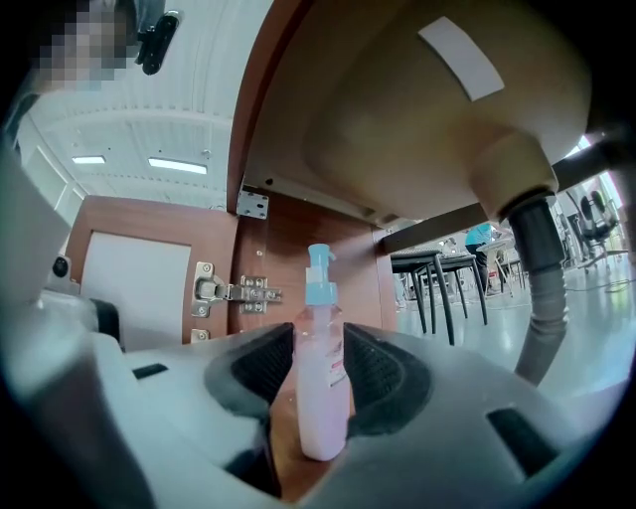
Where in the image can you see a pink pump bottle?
[320, 398]

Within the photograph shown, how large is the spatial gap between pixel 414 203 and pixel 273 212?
205 millimetres

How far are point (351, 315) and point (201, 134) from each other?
120.45 inches

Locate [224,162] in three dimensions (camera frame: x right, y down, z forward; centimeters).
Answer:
(-172.3, -165.9, 228.5)

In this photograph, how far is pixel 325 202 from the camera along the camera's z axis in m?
0.294

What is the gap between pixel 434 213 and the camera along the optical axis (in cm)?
15.7

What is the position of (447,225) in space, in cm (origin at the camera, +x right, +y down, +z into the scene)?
(25.1, -5.1, 23.3)

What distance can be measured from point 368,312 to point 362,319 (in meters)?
0.022

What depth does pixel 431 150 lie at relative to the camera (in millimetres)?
83

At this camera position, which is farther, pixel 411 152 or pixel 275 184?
pixel 275 184

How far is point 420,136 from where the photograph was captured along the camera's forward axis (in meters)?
0.079

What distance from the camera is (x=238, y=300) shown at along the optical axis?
17.9 centimetres

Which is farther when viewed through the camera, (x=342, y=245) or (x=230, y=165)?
(x=342, y=245)

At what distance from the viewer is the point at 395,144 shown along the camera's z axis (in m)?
0.095

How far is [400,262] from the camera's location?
0.563 metres

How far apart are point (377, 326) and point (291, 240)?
0.256 metres

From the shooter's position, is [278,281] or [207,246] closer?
[207,246]

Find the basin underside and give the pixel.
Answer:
(397, 119)

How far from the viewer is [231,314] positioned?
0.559 ft
